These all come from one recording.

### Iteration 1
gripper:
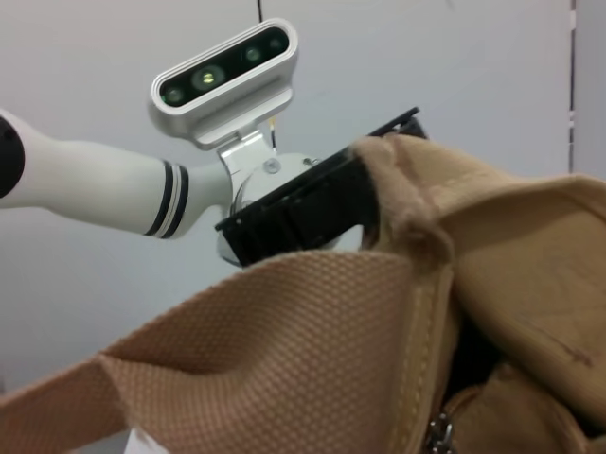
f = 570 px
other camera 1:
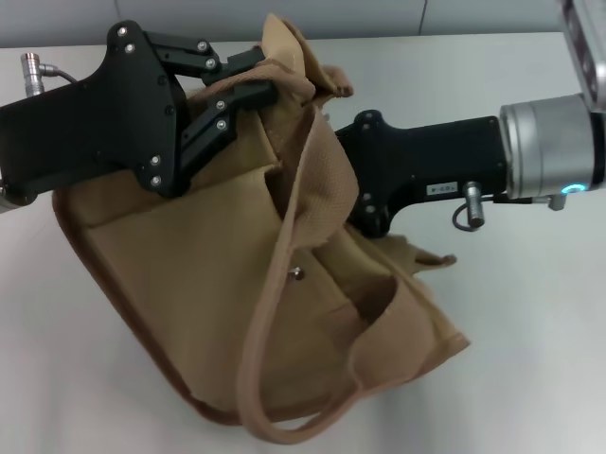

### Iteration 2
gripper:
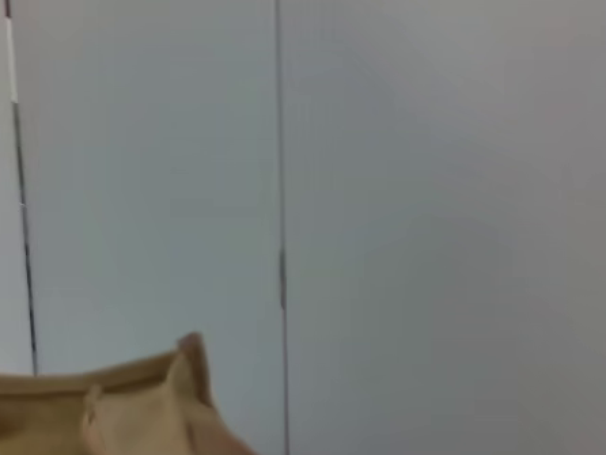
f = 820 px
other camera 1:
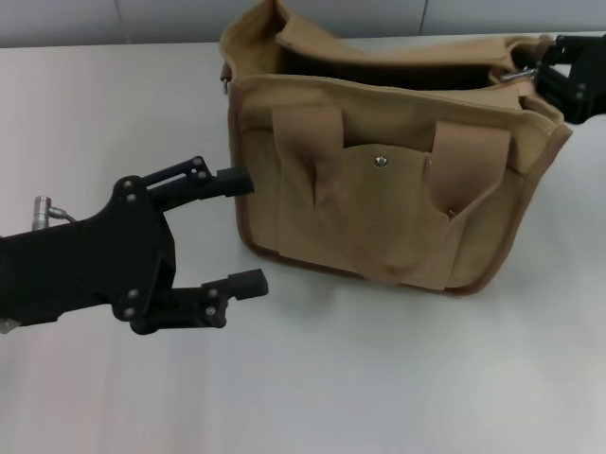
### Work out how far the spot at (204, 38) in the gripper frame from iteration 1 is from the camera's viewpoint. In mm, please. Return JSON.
{"result_mm": 718}

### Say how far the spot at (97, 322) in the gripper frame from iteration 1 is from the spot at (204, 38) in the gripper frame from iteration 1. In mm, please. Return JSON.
{"result_mm": 398}

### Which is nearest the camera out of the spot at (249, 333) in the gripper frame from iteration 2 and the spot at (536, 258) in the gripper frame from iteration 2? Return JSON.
{"result": "spot at (536, 258) in the gripper frame from iteration 2"}

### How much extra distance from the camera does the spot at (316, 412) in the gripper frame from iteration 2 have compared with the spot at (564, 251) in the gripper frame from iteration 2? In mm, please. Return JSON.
{"result_mm": 181}

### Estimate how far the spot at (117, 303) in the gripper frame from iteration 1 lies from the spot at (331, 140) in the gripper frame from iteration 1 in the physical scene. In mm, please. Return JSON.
{"result_mm": 362}

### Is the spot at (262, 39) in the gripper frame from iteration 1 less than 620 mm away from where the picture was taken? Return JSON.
{"result": true}

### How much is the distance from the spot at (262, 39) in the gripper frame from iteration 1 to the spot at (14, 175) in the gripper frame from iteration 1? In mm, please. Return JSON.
{"result_mm": 168}

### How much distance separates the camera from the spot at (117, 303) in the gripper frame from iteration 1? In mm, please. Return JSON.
{"result_mm": 773}

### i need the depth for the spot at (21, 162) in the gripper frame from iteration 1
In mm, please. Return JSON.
{"result_mm": 341}

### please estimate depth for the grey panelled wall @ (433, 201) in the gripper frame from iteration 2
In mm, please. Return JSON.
{"result_mm": 580}

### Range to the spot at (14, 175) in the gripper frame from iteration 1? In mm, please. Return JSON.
{"result_mm": 340}

